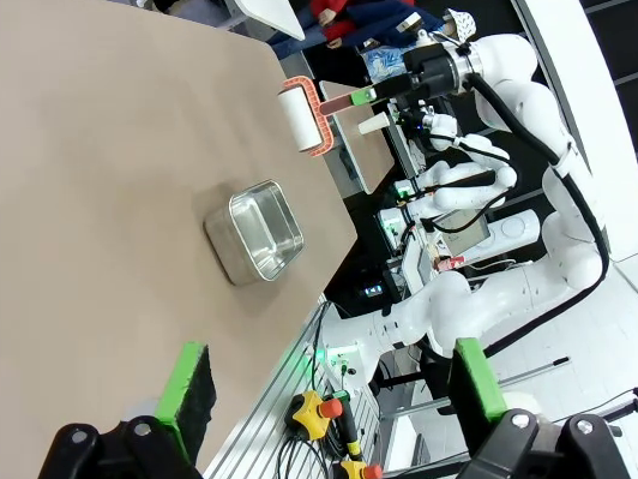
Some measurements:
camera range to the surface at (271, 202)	72cm
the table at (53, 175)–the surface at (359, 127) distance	211cm
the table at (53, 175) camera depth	37cm
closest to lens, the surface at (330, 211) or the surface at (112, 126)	the surface at (112, 126)
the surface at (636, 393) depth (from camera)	59cm
